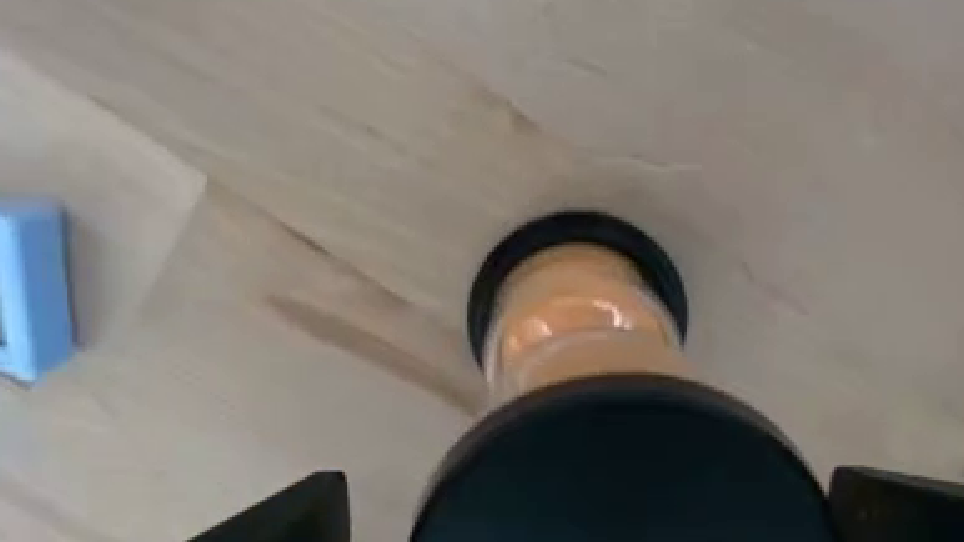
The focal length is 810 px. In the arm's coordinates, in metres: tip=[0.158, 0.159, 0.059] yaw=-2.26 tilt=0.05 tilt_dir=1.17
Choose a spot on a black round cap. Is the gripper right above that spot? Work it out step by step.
Black round cap: pixel (580, 226)
Spot straight below the gripper: (588, 331)
Offset right in the picture ≈ -0.002 m
Offset up in the picture ≈ 0.024 m
Picture right, in the arm's axes = (cos(yaw), sin(yaw)) = (cos(-2.26), sin(-2.26)) = (-0.636, -0.772)
Picture up, in the arm's axes = (-sin(yaw), cos(yaw)) = (0.772, -0.636)
Move = offset right * picture right + offset up * picture up = -0.002 * (-0.636, -0.772) + 0.024 * (0.772, -0.636) = (0.020, -0.014) m
Target = tip + move = (0.158, 0.159) + (0.020, -0.014) = (0.178, 0.145) m
Distance to move = sqrt(0.020^2 + (-0.014)^2) = 0.024 m
Lined up (within 0.02 m)? 0.024 >= 0.02, so no
